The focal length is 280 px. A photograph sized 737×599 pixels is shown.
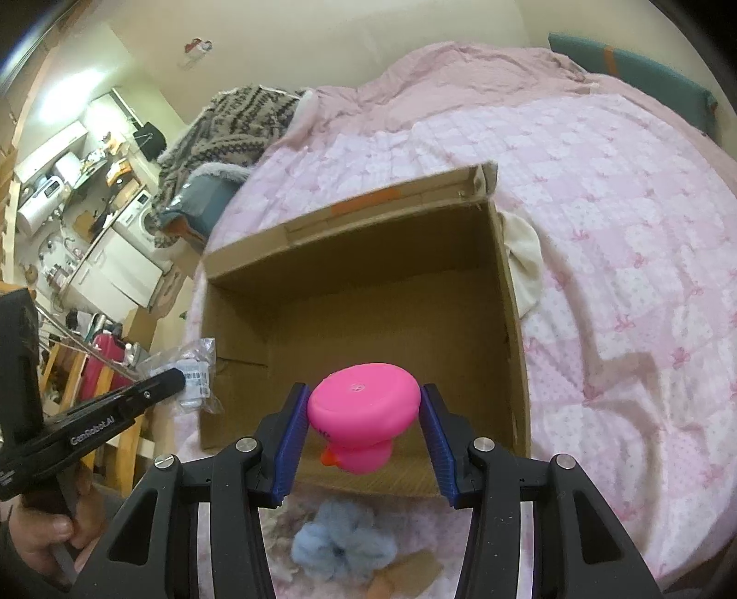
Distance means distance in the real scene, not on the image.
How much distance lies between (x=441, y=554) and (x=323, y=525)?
103 millimetres

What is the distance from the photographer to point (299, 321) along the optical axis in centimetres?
33.6

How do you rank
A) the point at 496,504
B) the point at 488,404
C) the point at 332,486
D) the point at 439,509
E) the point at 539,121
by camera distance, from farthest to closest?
the point at 539,121
the point at 488,404
the point at 439,509
the point at 332,486
the point at 496,504

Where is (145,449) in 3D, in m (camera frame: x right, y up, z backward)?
(-1.214, -0.784, -1.021)

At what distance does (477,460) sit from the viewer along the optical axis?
65mm

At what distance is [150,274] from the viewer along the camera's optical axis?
2.20m

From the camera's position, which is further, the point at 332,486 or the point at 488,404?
the point at 488,404

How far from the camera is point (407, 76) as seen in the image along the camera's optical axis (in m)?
1.02

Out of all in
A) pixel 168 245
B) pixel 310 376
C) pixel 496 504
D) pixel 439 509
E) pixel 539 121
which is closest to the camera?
pixel 496 504

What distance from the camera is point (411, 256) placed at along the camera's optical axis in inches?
9.75

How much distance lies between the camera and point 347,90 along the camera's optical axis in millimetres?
1173

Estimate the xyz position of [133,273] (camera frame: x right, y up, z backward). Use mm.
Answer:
(-2210, 290, -1990)

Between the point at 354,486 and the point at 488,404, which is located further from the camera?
the point at 488,404

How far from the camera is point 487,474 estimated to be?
5.8cm

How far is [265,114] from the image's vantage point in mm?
759

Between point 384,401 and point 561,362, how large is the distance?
22.8 cm

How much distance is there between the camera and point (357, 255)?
246mm

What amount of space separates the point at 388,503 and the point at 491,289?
0.723ft

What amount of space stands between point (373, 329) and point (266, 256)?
0.424 feet

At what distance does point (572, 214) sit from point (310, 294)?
36.5 centimetres

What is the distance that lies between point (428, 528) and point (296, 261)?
0.27 metres

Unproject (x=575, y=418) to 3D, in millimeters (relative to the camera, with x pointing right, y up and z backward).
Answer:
(191, -105, -193)

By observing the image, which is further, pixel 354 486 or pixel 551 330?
pixel 551 330
